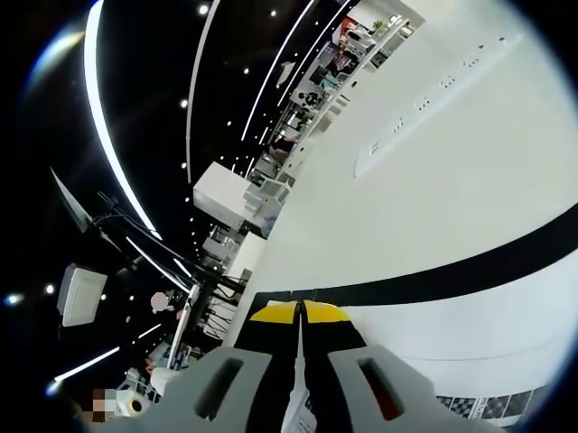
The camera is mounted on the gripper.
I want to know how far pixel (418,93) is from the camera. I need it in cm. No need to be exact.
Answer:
Maybe 16 cm.
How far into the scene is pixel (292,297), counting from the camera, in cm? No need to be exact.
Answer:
The depth is 20 cm.
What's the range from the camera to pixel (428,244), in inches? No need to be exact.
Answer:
That's 3 in.
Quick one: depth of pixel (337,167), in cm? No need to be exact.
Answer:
Its depth is about 31 cm.
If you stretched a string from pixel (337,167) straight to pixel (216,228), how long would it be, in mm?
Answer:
Roughly 4899 mm.
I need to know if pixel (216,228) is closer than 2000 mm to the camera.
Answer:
No
